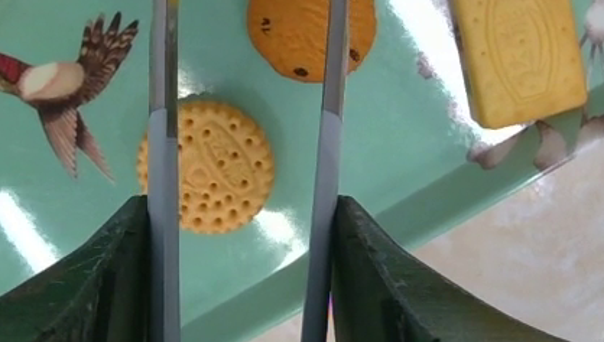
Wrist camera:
### How far away from the viewer does the spot at <505, 221> sit? Use a full sentence.
The camera is separated from the spot at <505, 221> by 23.8 centimetres.

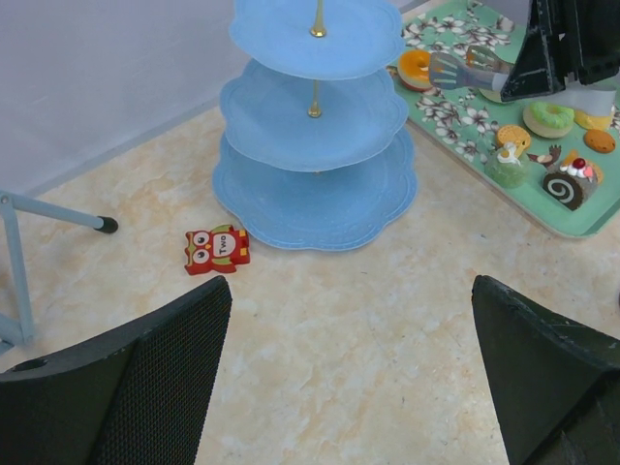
### How far away from the viewer does the spot at <223, 30> sit? Use a full sentence.
The camera is separated from the spot at <223, 30> by 59.5 centimetres.

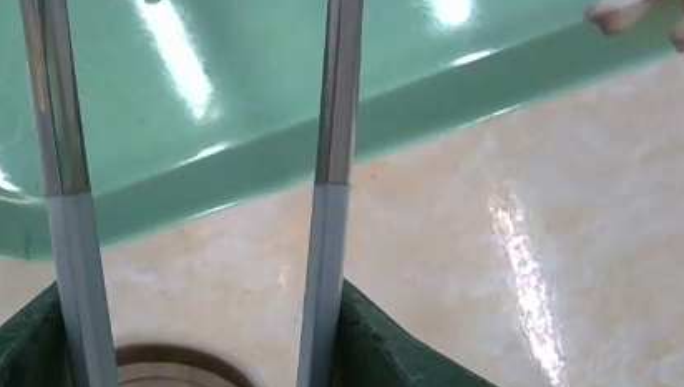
### How far away from the viewer does the spot at <274, 309> sit? Use a full sentence.
The camera is separated from the spot at <274, 309> by 27.8 centimetres.

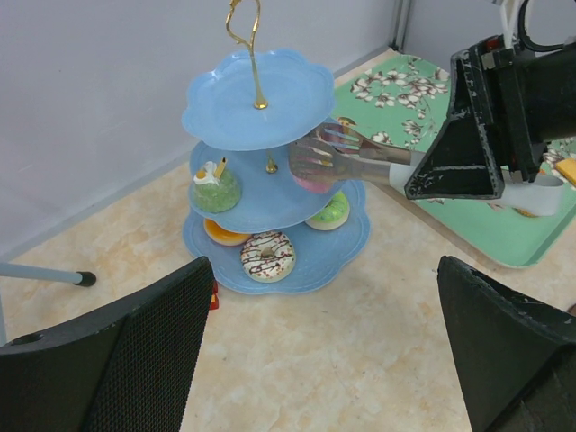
### How far away from the viewer does the spot at <359, 93> sit? Use a full sentence.
The camera is separated from the spot at <359, 93> by 73.1 centimetres.

